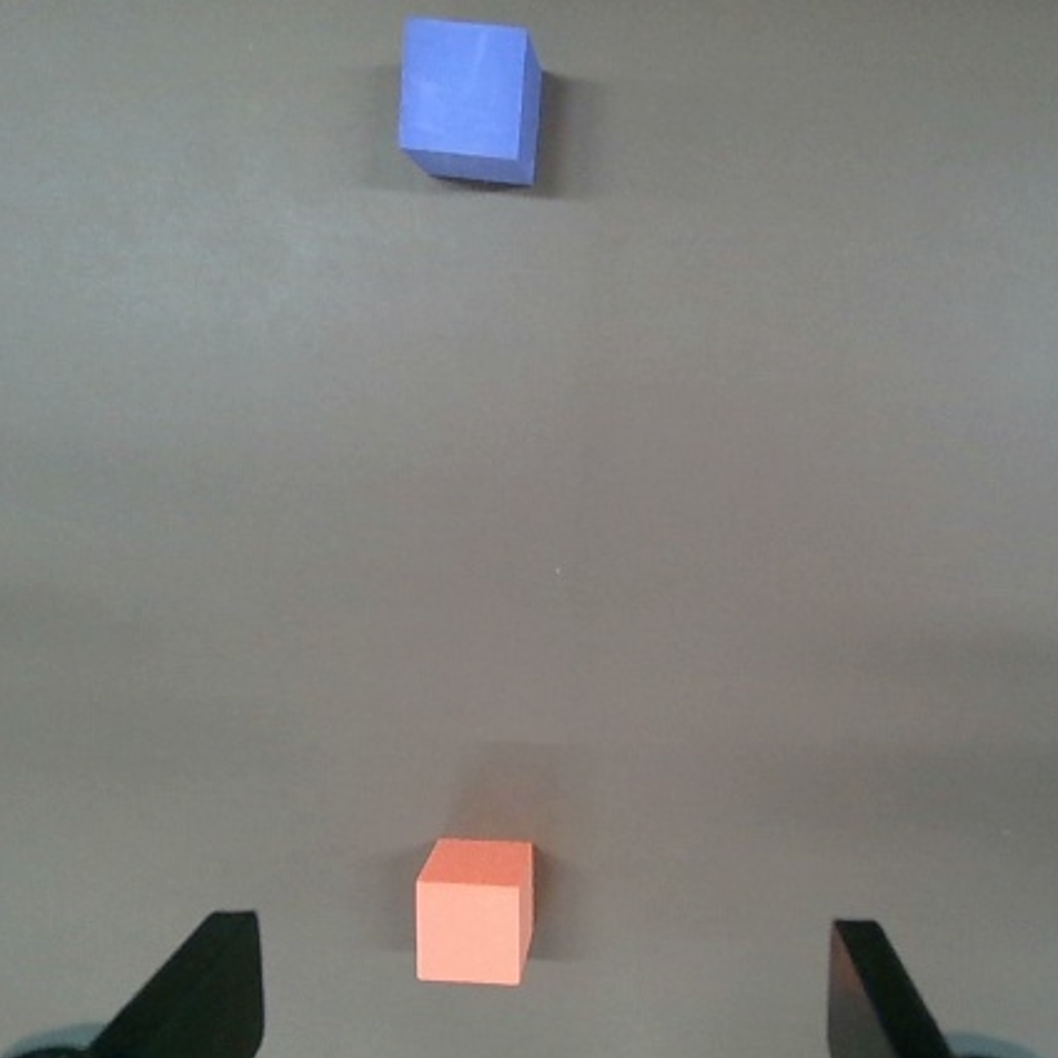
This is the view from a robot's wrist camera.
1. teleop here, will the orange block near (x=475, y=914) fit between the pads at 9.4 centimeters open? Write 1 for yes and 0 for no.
1
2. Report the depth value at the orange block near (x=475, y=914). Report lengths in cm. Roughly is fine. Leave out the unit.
55
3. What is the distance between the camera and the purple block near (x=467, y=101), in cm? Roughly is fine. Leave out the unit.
46
